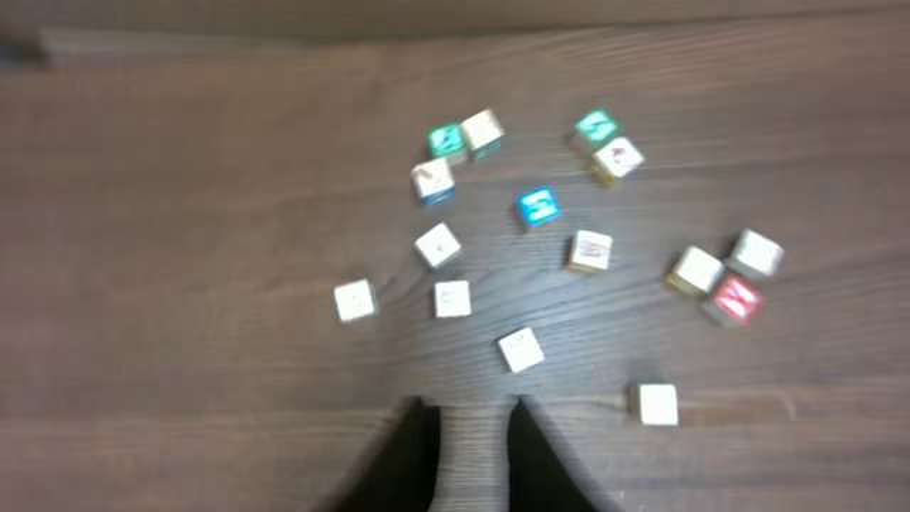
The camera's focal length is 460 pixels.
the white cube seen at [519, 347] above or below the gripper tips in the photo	above
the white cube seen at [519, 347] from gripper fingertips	31.2 centimeters
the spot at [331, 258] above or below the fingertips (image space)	above
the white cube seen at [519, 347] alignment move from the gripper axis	right by 5.4 centimeters; down by 17.4 centimeters
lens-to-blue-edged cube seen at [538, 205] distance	42.1 centimeters
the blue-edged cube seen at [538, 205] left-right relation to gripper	right
